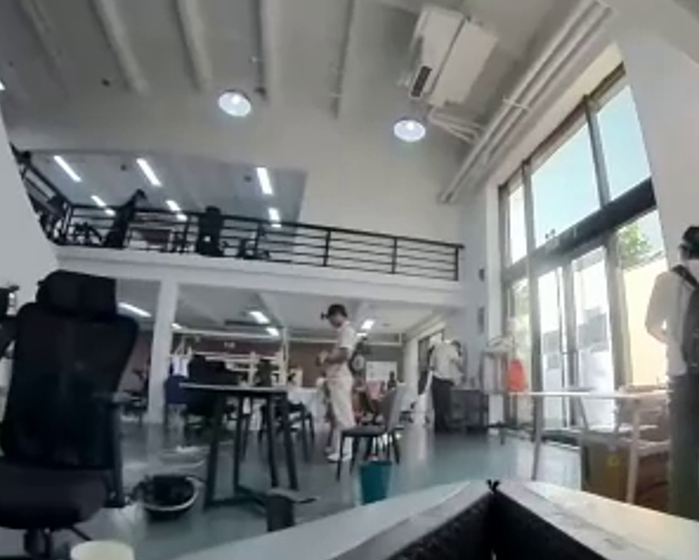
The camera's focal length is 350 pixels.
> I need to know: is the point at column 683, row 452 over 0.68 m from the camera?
yes
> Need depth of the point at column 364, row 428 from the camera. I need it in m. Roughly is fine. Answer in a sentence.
In camera coordinates, the point at column 364, row 428 has a depth of 3.0 m.
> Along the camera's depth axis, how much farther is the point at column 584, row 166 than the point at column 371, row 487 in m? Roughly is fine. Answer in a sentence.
From the viewpoint, the point at column 584, row 166 is farther than the point at column 371, row 487 by approximately 1.8 m.
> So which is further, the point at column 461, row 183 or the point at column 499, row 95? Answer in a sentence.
Of the pair the point at column 461, row 183 and the point at column 499, row 95, the one farther out is the point at column 461, row 183.
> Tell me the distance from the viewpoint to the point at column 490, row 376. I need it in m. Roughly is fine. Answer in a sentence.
The point at column 490, row 376 has a depth from the camera of 5.2 m.
